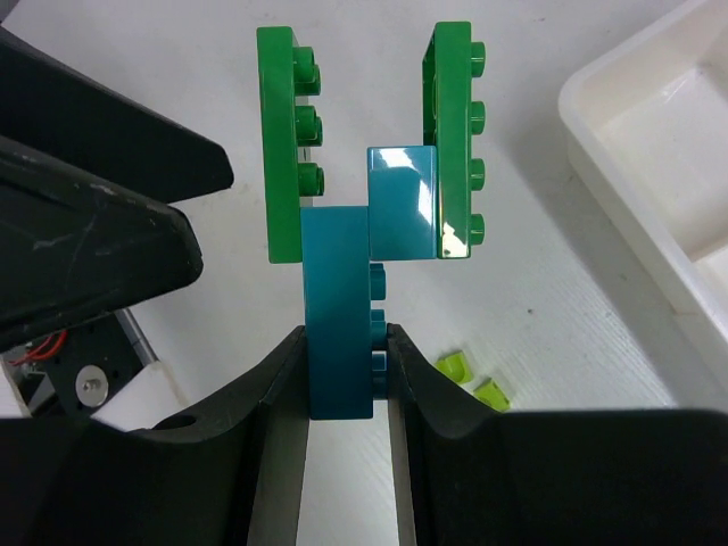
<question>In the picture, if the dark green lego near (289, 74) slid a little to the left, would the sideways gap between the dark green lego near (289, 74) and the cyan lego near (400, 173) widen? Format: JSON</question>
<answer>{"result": "yes"}</answer>
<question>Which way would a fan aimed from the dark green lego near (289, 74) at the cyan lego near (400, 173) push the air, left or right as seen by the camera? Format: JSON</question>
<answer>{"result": "right"}</answer>
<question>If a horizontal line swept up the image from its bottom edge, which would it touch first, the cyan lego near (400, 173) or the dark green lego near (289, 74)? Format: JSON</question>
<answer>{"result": "the cyan lego"}</answer>
